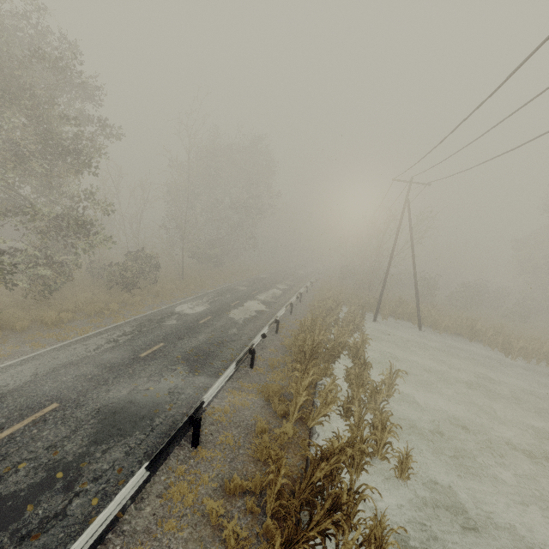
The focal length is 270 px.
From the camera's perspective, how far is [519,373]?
17297mm

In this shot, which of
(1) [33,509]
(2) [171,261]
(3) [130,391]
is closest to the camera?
(1) [33,509]

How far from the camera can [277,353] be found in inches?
565

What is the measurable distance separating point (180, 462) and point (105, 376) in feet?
15.5

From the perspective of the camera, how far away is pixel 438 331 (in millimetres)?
24156

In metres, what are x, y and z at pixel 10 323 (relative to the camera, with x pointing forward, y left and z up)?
(13.14, 12.63, -2.36)

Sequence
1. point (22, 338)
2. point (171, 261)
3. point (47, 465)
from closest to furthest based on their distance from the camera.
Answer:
1. point (47, 465)
2. point (22, 338)
3. point (171, 261)

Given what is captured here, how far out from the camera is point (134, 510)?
18.6 ft

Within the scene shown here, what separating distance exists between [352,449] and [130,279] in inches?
757

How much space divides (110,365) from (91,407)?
2.55 m

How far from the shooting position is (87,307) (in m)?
15.8

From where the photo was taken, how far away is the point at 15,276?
2017 cm

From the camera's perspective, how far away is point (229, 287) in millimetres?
27969

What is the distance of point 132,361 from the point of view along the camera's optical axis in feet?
36.1

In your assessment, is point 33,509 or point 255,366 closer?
point 33,509

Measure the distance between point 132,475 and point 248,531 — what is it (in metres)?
2.88

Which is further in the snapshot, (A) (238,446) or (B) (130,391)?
(B) (130,391)

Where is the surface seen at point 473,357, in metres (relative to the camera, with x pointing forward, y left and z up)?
(19.14, -13.91, -5.77)

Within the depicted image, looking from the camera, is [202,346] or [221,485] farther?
[202,346]

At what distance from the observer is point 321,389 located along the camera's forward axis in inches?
439

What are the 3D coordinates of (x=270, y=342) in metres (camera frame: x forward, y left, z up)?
(15.70, 0.22, -3.90)

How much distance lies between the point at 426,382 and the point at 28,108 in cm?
2147
